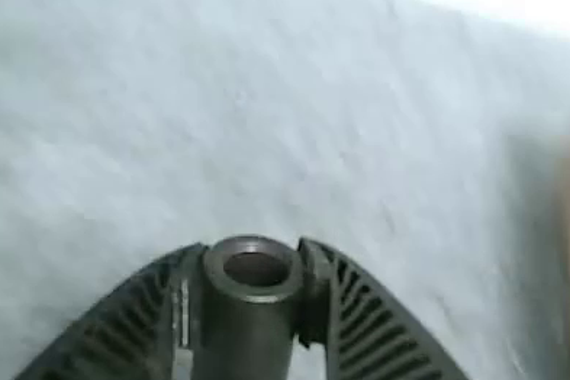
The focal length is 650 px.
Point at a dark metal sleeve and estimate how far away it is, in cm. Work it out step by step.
Pixel: (248, 273)
Opposite edges: (201, 336), (292, 343)
Apparent size = sqrt((292 - 201)^2 + (343 - 336)^2) = 91 px
Real size: about 1.6 cm
Distance from the camera = focal length * real size / apparent size = 650 * 1.6 / 91 = 11.4 cm
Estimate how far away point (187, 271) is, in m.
0.115
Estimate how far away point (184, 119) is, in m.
0.285
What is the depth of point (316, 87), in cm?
31.0
